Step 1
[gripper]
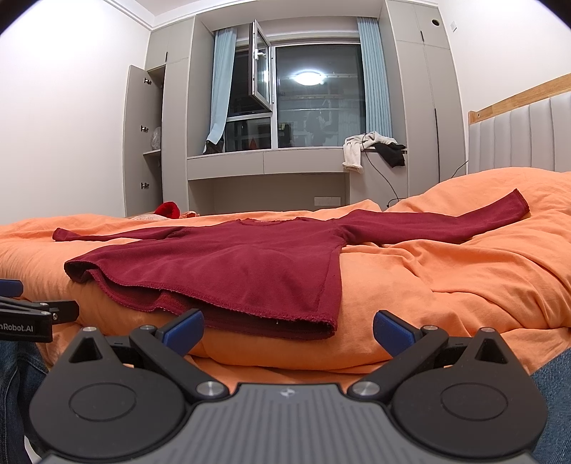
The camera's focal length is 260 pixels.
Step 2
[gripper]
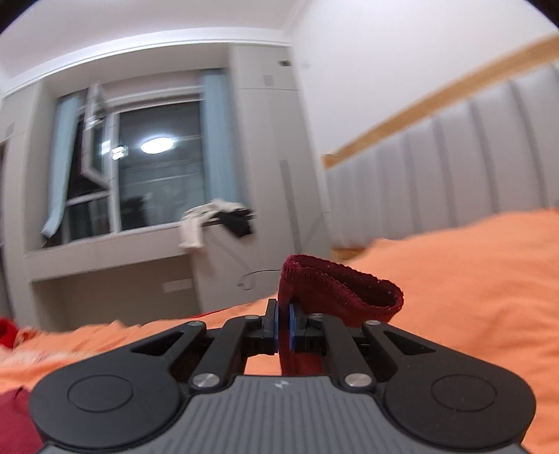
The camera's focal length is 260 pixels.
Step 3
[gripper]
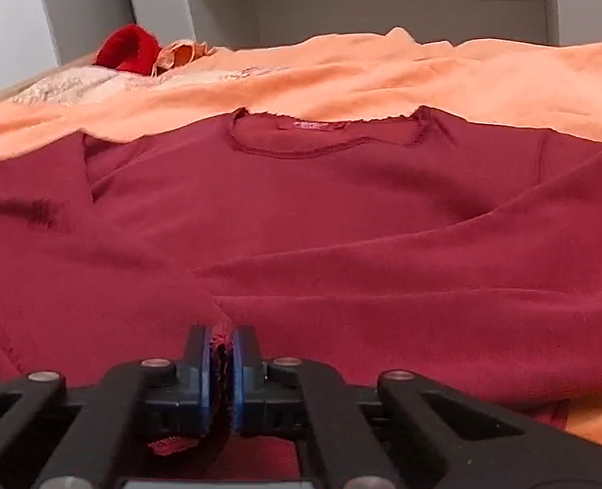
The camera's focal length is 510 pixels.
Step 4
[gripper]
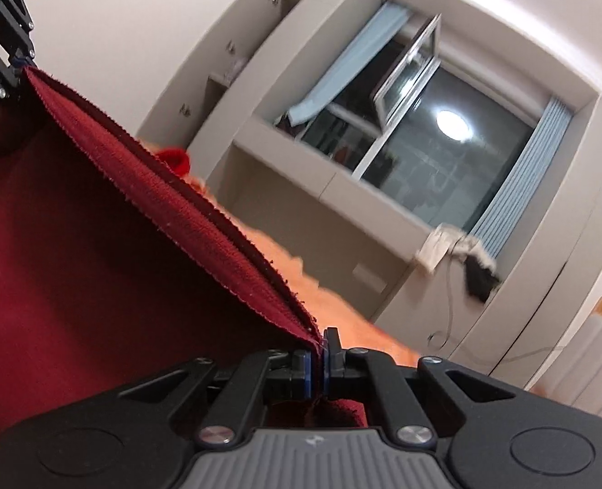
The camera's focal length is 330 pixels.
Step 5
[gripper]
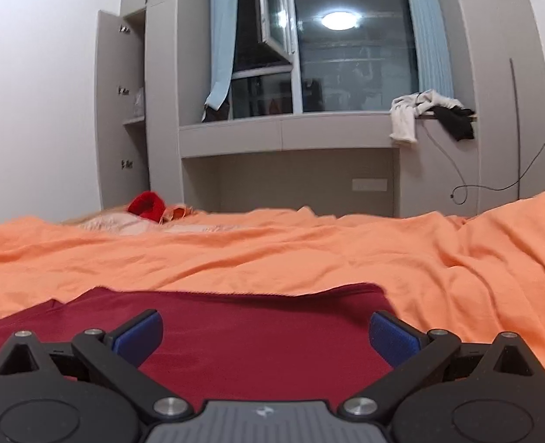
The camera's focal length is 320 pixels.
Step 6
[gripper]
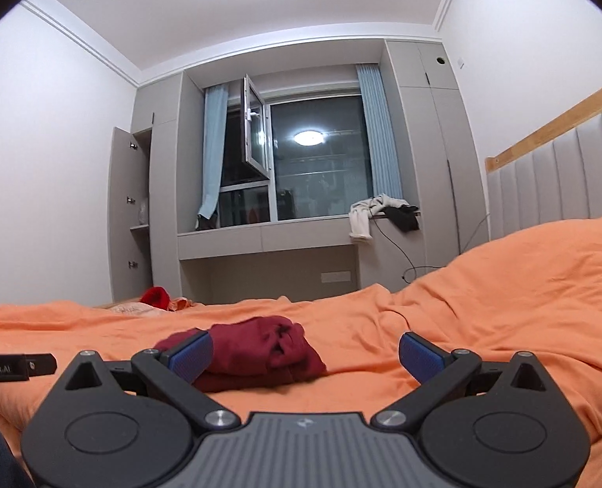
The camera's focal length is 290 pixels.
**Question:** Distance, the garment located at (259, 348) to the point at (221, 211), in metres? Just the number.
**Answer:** 2.74

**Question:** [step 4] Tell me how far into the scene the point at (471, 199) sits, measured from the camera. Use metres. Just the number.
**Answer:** 2.56

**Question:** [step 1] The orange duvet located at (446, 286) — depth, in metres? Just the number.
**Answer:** 0.26

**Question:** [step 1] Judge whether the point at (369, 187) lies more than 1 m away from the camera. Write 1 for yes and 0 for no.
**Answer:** 1

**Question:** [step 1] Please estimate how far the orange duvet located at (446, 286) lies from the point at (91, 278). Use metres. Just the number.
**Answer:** 0.42

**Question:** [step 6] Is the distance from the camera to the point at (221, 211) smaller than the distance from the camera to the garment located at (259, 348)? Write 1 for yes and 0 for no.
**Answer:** 0

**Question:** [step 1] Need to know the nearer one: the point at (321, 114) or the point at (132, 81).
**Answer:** point at (132, 81)

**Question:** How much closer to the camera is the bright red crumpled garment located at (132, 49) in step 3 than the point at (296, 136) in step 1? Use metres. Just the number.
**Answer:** 1.50

